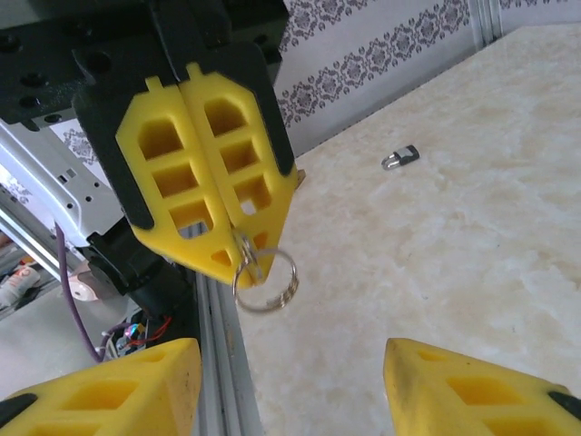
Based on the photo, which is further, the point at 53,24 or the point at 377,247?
the point at 377,247

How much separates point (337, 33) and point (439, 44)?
23.8 centimetres

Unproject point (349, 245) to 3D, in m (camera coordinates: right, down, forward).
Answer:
(0.068, 0.028, 0.419)

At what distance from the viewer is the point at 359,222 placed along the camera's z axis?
44.3 cm

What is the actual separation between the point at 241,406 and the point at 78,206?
25.5 centimetres

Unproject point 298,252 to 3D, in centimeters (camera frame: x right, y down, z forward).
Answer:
(0.9, 3.9, 45.3)

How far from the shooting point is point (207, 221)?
4.31 inches

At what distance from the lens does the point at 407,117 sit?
614 mm

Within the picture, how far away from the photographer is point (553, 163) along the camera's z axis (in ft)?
1.222

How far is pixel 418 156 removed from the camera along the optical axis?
1.621 ft

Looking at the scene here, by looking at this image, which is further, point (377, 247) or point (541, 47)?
point (541, 47)

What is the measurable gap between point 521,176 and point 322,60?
468mm

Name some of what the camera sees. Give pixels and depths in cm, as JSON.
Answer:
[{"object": "counter", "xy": [472, 228], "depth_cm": 35.4}, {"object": "padlock", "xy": [399, 157], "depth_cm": 50.0}]

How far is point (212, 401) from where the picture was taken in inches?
13.13

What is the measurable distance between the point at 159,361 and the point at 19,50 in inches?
3.26

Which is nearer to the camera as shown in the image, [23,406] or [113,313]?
[23,406]

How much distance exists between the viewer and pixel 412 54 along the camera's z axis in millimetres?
755

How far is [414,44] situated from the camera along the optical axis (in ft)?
2.447
